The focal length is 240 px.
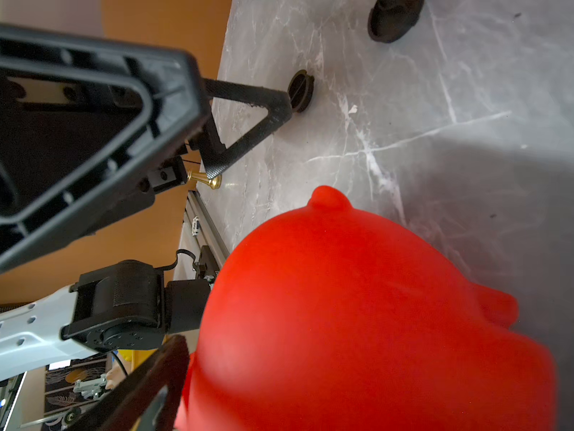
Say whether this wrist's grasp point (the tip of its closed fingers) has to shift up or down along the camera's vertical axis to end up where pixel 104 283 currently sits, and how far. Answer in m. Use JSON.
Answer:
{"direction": "down", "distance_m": 0.022}

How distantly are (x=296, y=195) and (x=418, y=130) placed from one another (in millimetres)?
114

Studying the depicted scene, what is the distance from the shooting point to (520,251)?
0.09m

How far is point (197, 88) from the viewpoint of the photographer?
61 millimetres

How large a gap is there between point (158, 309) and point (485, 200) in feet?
1.11

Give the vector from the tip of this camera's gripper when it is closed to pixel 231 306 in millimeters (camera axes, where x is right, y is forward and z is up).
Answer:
(-23, -19, 22)

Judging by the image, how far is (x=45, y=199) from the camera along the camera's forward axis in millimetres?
69

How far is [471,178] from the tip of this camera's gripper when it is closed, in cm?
10.2

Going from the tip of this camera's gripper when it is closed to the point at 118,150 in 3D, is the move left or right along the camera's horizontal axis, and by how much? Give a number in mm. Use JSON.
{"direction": "left", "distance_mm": 51}

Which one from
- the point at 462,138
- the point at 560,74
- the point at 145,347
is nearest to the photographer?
the point at 560,74

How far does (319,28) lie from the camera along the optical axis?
0.684 ft

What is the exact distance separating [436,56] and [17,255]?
0.609ft

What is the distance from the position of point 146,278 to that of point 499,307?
0.33 m

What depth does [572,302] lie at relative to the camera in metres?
0.08

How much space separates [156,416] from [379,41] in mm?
203

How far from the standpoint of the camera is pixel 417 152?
0.13 meters

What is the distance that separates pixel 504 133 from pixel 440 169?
27mm

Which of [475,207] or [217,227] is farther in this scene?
[217,227]

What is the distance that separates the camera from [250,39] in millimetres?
345

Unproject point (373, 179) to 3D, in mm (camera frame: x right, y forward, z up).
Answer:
(55, 150, 22)

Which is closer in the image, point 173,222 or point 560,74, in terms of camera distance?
point 560,74

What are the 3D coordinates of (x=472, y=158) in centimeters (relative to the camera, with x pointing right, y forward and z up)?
(8.5, 10.5, 2.4)

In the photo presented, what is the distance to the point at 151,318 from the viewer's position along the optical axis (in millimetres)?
283

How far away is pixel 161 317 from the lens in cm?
30.4

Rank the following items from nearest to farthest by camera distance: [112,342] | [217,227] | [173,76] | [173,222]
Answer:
[173,76] < [112,342] < [217,227] < [173,222]

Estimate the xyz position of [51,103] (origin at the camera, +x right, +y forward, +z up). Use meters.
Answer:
(-0.102, 0.110, 0.045)
